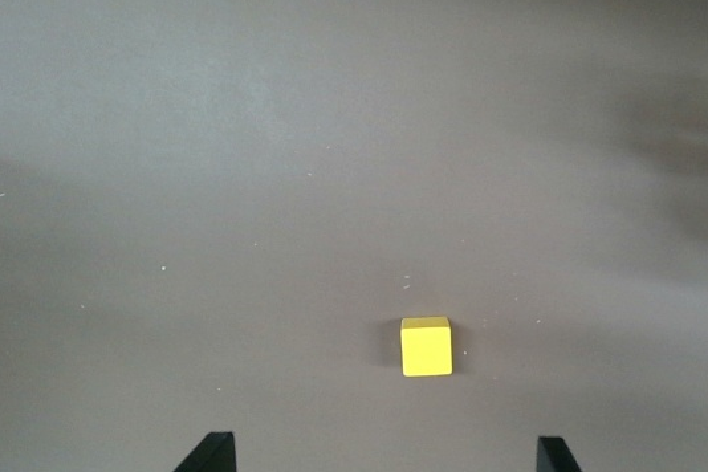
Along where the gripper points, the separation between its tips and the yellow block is 351mm.
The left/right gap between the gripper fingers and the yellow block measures 15mm right.
